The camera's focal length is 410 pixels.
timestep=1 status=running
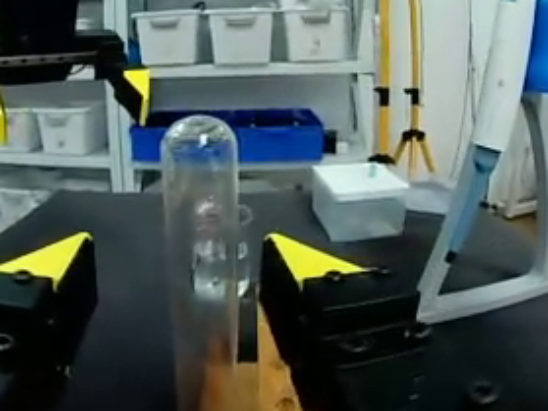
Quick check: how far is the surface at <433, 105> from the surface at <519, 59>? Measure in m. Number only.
2.30
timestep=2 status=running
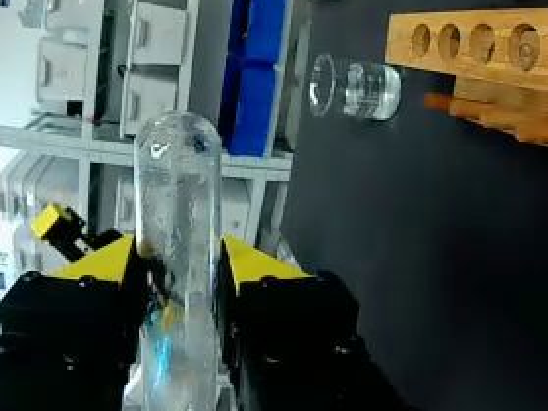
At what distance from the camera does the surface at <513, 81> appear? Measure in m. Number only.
0.16
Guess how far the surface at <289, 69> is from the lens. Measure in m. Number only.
2.13
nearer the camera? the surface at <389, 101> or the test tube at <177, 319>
test tube at <177, 319>
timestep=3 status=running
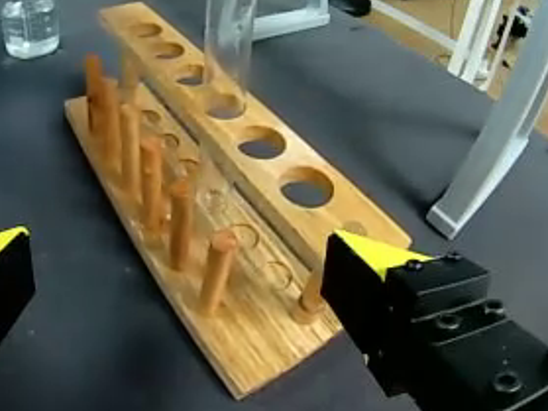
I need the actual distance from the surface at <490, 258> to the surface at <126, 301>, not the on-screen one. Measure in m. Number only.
0.23
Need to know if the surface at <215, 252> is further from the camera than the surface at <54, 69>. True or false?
false
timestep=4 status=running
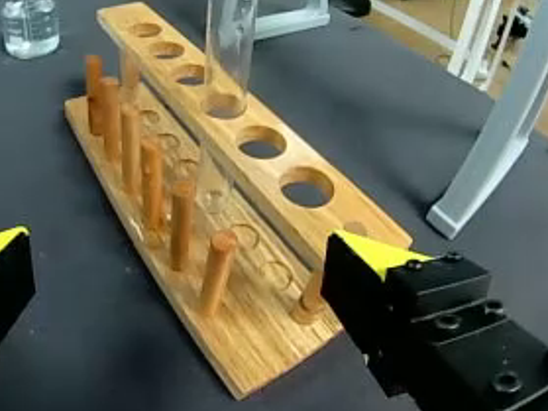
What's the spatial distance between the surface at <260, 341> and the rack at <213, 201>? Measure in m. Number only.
0.08
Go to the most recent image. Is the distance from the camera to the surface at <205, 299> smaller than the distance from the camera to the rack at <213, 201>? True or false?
true
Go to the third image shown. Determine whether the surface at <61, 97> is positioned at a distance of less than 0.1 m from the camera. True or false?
false
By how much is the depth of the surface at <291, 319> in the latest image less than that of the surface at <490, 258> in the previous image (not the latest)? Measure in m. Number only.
0.06
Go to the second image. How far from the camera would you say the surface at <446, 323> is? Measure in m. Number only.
0.32
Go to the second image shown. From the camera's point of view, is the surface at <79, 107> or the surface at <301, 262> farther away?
surface at <79, 107>
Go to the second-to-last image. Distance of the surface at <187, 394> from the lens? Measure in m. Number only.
0.18
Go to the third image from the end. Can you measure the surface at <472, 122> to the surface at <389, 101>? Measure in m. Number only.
0.12
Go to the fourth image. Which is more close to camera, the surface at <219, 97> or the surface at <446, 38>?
surface at <219, 97>
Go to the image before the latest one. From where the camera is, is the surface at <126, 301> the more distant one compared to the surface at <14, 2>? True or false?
false
